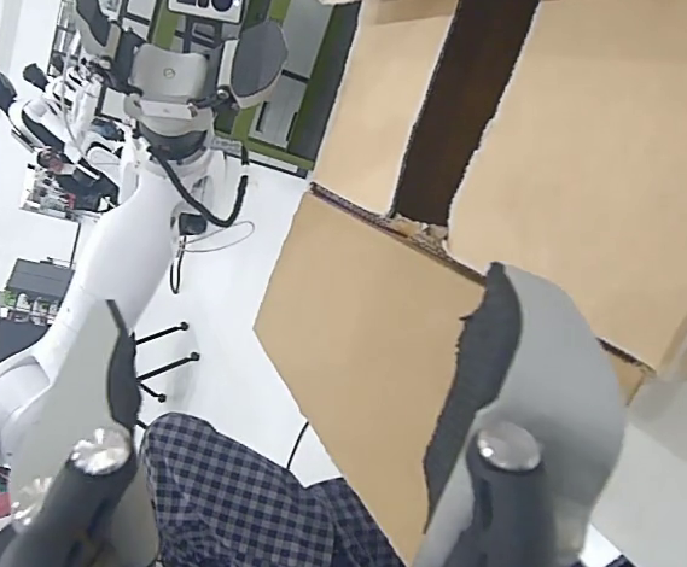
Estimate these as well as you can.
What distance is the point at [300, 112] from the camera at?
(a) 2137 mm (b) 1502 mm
a

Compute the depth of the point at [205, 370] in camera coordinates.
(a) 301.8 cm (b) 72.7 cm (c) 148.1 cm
a

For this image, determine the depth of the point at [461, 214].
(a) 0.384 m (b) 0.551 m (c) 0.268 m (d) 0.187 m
c

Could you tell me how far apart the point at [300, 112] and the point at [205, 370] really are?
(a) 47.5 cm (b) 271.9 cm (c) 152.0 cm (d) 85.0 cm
c

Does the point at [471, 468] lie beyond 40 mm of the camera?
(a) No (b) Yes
b

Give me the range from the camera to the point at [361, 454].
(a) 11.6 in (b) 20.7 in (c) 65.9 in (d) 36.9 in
a

